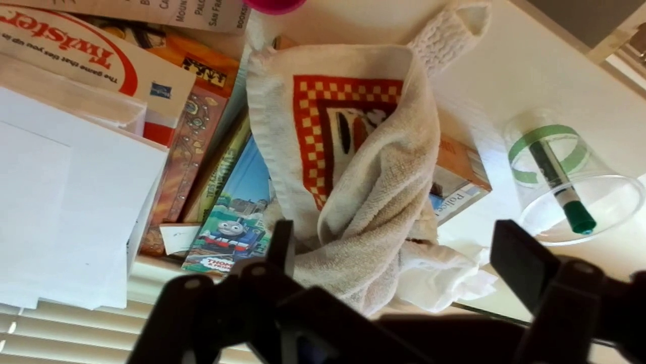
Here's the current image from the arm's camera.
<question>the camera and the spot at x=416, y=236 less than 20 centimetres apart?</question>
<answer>No.</answer>
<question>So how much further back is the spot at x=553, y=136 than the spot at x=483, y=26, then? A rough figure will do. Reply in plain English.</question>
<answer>Looks like 6 centimetres.</answer>
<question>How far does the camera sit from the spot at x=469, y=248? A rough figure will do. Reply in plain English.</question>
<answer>Around 54 centimetres.</answer>
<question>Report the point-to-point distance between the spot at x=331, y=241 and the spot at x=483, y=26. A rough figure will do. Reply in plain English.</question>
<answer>I get 20 centimetres.</answer>
